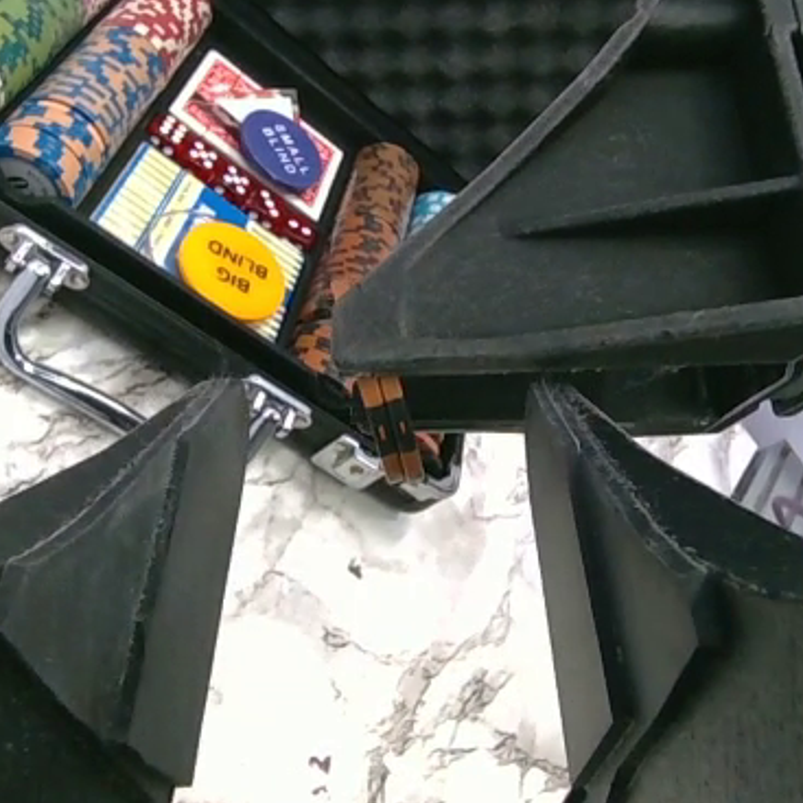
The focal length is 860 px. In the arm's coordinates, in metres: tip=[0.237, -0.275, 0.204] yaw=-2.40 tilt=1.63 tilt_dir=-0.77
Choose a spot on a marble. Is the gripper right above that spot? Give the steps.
Marble: at (383, 672)
Where the gripper would land: (384, 403)
Gap right in the picture ≈ 0.152 m
Gap up in the picture ≈ 0.047 m (as if seen from straight overhead; perspective puts the point's pixel below the landing spot)
Picture right, in the arm's axes = (cos(yaw), sin(yaw)) = (cos(-2.40), sin(-2.40)) = (-0.737, -0.675)
Picture up, in the arm's axes = (-sin(yaw), cos(yaw)) = (0.675, -0.737)
Move = gap right × picture right + gap up × picture up = 0.152 × (-0.737, -0.675) + 0.047 × (0.675, -0.737) = (-0.080, -0.137) m
Target = tip + move = (0.237, -0.275) + (-0.080, -0.137) = (0.157, -0.412) m
Length of the move = √((-0.080)² + (-0.137)²) = 0.159 m
Lined up (within 0.02 m)? 0.159 ≥ 0.02, so no
